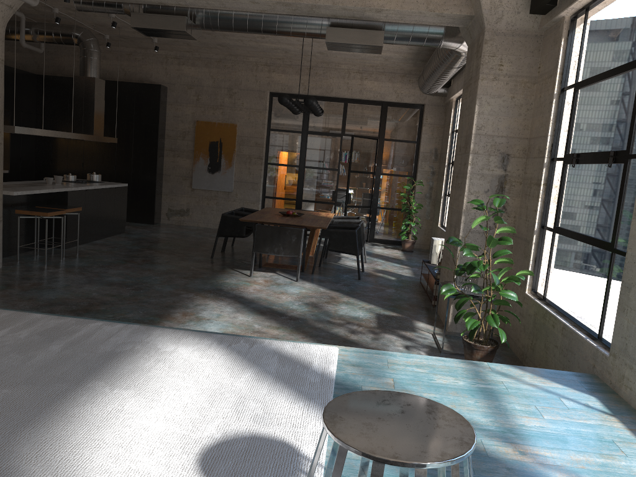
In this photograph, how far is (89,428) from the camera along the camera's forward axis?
234 cm

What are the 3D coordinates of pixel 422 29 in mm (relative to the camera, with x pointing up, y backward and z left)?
(2459, -6481, -1224)

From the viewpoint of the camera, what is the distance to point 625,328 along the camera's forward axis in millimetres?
3307

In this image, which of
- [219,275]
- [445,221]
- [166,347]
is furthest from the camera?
[445,221]

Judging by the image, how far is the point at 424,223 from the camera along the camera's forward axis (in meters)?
12.1

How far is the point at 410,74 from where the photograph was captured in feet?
38.4

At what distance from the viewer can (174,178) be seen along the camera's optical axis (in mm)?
12381

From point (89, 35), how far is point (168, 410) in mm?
8761

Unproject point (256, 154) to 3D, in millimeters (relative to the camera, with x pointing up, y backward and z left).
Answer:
(1846, -12168, 1365)

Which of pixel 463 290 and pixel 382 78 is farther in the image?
pixel 382 78

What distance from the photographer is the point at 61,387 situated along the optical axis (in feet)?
8.88

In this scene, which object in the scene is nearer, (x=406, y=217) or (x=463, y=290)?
(x=463, y=290)

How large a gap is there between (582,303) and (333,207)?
8551mm

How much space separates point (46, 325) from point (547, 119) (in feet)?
14.8

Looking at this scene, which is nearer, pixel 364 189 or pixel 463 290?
pixel 463 290

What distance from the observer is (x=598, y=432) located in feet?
9.08

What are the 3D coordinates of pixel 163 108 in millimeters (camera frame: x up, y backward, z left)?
(2831, -11983, 3371)

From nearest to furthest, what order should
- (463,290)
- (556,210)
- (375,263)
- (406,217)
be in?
(556,210), (463,290), (375,263), (406,217)

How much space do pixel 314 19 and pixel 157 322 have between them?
3929mm

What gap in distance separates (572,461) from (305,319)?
367cm

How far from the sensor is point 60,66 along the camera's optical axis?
40.2ft

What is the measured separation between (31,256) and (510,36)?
681 cm

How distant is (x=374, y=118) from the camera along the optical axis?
39.7 ft
